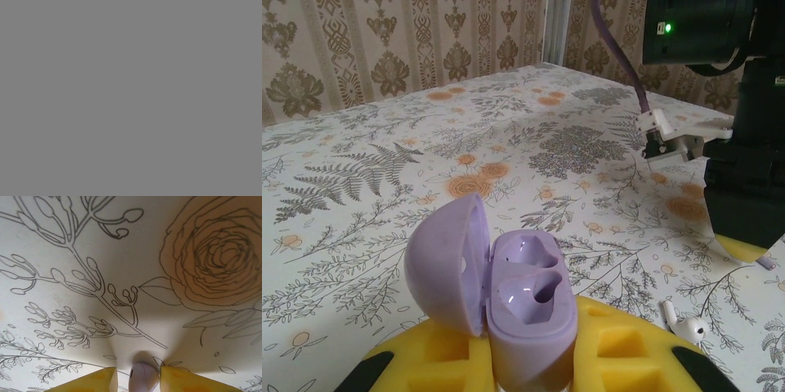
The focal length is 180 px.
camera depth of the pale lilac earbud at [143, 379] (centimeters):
8.7
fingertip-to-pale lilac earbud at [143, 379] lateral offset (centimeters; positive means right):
0.2
